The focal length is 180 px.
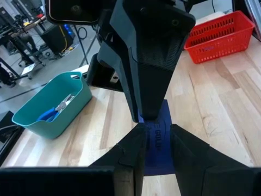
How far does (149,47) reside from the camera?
0.118 meters

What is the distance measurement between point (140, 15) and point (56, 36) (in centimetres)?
411.4

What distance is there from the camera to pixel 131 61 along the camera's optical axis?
0.394ft

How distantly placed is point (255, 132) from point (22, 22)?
4472 millimetres

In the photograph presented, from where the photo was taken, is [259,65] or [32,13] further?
[32,13]

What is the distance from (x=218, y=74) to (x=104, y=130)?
291 mm

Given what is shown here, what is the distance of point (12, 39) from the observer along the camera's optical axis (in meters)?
3.582

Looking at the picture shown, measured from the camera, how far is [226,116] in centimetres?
30.0

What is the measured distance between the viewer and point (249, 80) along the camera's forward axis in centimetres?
33.3

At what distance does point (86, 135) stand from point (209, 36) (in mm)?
429

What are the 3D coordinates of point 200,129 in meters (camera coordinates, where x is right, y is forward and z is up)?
(0.125, 0.305, -0.056)

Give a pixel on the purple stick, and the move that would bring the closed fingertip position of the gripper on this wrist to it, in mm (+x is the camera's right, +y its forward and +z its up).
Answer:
(157, 150), offset (-1, -7, -10)

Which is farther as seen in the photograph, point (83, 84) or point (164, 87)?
point (83, 84)

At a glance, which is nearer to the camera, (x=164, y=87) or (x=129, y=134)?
(x=129, y=134)

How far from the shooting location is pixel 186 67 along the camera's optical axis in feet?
1.488

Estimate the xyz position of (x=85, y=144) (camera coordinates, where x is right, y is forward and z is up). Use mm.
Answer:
(-103, 409, -107)

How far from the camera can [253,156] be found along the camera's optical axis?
9.25 inches

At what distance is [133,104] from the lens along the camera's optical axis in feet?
0.402
